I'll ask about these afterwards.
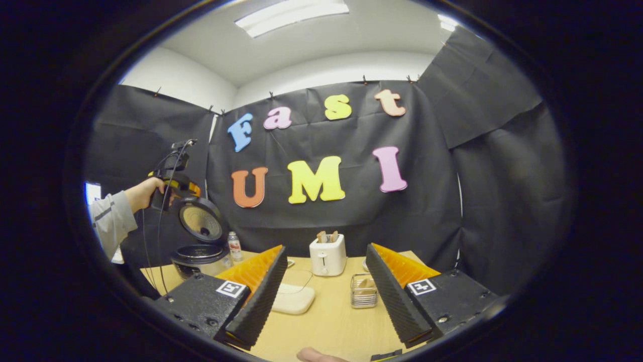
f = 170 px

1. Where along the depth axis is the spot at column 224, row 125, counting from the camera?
49.8 inches.
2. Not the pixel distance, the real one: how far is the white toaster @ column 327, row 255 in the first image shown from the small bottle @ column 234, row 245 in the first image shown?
20.9 inches.
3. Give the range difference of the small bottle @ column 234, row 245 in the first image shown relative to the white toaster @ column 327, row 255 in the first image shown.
6.8 inches.
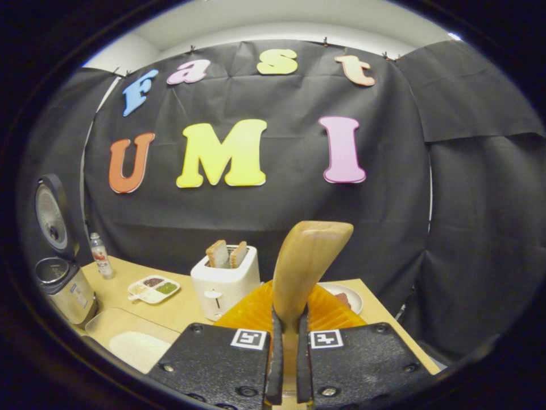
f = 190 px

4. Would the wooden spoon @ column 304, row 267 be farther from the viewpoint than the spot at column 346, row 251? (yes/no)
No.
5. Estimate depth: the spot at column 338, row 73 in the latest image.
25.8 inches.
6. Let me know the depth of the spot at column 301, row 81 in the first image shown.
49.6 inches.
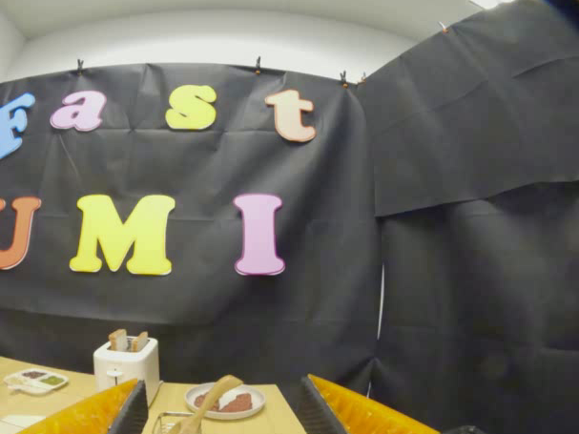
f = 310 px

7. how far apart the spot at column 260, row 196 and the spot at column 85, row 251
25.2 inches.
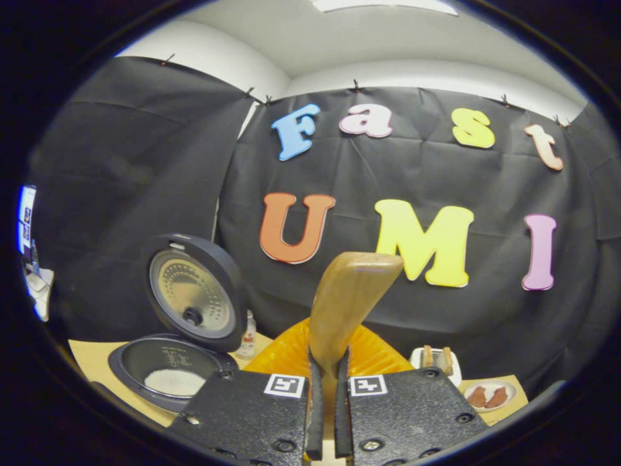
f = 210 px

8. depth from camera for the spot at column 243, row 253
33.9 inches.
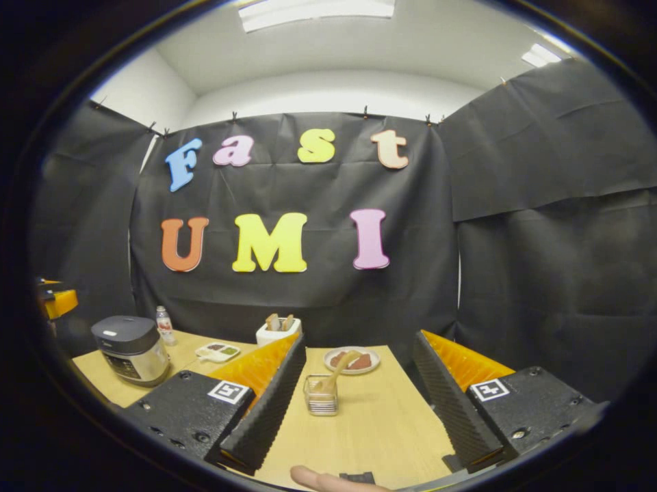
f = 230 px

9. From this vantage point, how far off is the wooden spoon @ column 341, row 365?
17.6 inches.
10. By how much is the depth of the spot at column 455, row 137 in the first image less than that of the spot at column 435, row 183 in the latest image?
12.9 inches.
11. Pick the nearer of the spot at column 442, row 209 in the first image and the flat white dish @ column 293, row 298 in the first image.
The flat white dish @ column 293, row 298 in the first image.
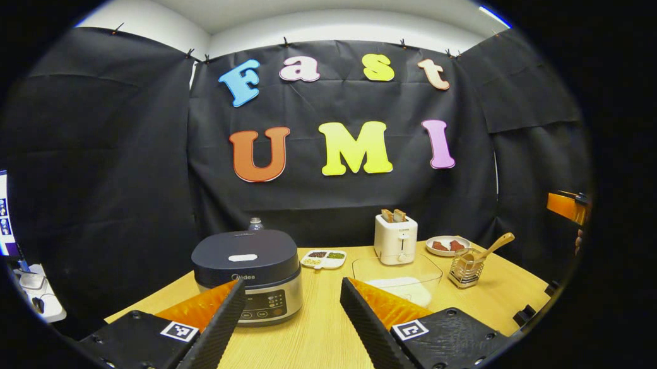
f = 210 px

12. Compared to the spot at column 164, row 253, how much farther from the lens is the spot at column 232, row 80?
13.4 inches.
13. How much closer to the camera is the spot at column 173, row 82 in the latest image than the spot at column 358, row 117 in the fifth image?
15.0 inches.
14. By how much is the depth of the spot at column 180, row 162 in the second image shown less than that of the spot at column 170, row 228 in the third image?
12.4 inches.
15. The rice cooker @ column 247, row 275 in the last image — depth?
10.5 inches.
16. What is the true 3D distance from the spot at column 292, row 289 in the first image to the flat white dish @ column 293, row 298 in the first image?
2.5 inches.
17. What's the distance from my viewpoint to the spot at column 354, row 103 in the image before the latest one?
47.1 inches.
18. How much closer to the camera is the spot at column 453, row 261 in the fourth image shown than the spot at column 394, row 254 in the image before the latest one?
17.9 inches.
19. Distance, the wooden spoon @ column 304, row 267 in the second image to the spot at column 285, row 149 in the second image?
25.4 inches.
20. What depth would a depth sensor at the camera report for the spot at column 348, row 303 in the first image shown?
13.4 inches.
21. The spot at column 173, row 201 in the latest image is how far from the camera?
31.2 inches.
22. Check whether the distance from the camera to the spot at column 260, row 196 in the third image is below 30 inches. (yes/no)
No.
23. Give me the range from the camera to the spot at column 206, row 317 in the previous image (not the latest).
36.1 inches.
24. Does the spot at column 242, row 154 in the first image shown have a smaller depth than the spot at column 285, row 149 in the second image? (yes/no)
No.
